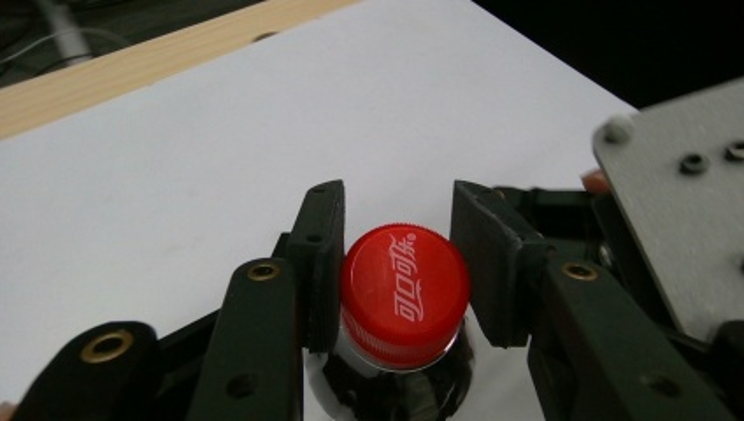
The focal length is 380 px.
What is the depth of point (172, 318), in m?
0.256
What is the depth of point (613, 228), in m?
0.109
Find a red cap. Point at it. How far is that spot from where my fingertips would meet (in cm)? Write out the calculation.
Where the fingertips would meet: pixel (406, 217), depth ≈ 11.2 cm
Red cap: pixel (404, 292), depth ≈ 8.8 cm
Forward = object depth − fingertip depth = 8.8 − 11.2 = -2.4 cm
Right of the fingertips ≈ -0.2 cm
Down from the fingertips ≈ 1.7 cm
Distance = √(forward² + right² + down²) = √((-2.4)² + (-0.2)² + 1.7²) = 2.9 cm
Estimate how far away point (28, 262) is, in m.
0.264
